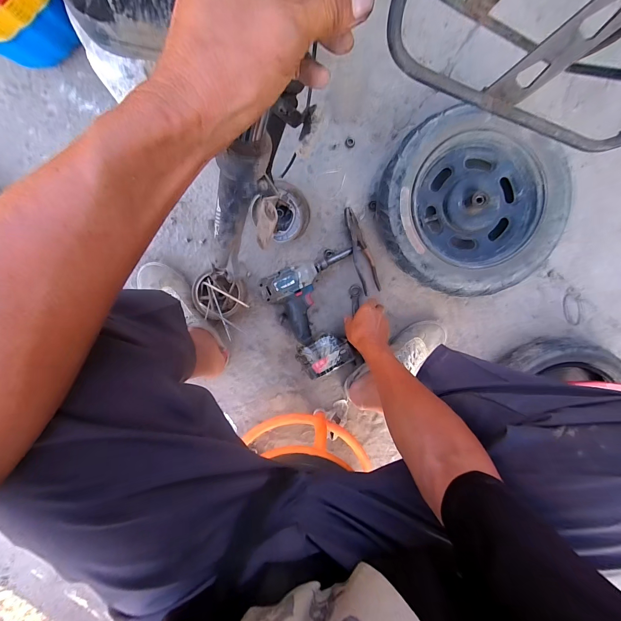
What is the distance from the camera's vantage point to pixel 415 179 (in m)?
0.600

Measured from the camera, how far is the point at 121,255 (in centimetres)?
16.4

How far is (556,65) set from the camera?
163 millimetres

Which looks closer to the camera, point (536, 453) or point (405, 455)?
point (536, 453)

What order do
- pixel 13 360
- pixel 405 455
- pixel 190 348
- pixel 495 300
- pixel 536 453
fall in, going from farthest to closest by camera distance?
pixel 495 300 > pixel 190 348 > pixel 405 455 > pixel 536 453 > pixel 13 360

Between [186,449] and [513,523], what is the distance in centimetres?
30.7

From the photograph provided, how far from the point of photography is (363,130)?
657 mm

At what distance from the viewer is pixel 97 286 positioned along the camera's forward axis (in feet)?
0.519

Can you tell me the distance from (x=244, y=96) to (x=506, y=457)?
42.6 centimetres

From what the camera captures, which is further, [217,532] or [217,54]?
[217,532]

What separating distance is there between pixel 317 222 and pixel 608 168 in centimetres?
70.1

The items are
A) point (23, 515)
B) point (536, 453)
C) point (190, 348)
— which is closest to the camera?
point (23, 515)

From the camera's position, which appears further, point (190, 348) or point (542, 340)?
point (542, 340)

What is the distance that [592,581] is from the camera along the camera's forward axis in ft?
0.711

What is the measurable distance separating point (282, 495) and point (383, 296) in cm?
46.4

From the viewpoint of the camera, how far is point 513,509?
10.65 inches

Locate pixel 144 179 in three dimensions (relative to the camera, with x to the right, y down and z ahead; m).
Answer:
(-0.087, -0.069, 0.157)

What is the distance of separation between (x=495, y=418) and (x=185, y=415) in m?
0.378

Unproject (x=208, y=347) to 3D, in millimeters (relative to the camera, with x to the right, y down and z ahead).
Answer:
(-212, 76, 617)

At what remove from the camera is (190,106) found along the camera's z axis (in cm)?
15.2

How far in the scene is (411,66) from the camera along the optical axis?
0.557ft

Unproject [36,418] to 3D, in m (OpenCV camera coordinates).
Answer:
(-0.145, 0.057, 0.157)

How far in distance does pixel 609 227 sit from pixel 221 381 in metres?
0.972
